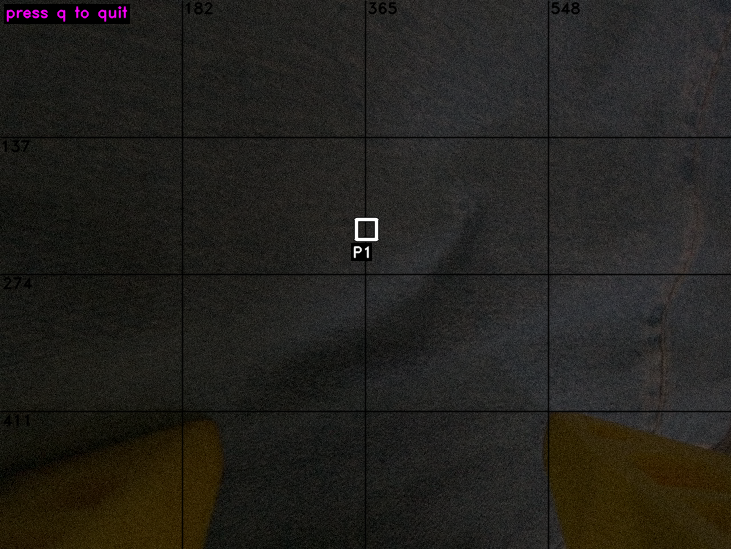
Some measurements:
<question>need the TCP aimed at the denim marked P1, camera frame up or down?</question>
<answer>up</answer>
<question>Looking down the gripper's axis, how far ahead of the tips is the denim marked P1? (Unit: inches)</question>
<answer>0.8</answer>
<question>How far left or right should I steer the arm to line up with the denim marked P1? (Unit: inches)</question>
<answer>left by 0.1</answer>
